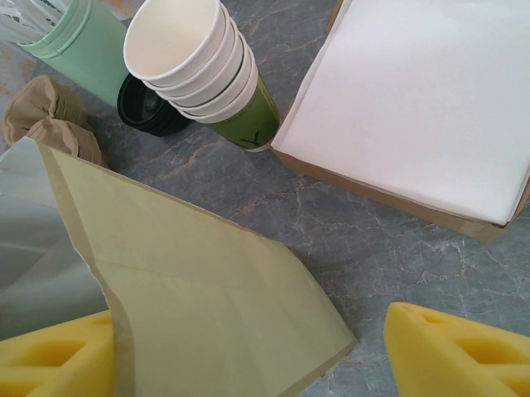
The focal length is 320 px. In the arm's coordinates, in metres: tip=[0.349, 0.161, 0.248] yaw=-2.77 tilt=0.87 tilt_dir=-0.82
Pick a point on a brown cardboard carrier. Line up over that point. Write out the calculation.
Brown cardboard carrier: pixel (477, 229)
Going straight down, the gripper lands at: (370, 311)
Gap right in the picture ≈ 0.091 m
Gap up in the picture ≈ 0.061 m
Picture right, in the arm's axes = (cos(yaw), sin(yaw)) = (cos(-2.77), sin(-2.77)) = (-0.932, -0.363)
Picture up, in the arm's axes = (-sin(yaw), cos(yaw)) = (0.363, -0.932)
Move = gap right · picture right + gap up · picture up = 0.091 · (-0.932, -0.363) + 0.061 · (0.363, -0.932) = (-0.063, -0.090) m
Target = tip + move = (0.349, 0.161) + (-0.063, -0.090) = (0.286, 0.071) m
Length of the move = √((-0.063)² + (-0.090)²) = 0.110 m
Lined up before moving (within 0.02 m)? 0.110 ≥ 0.02, so no
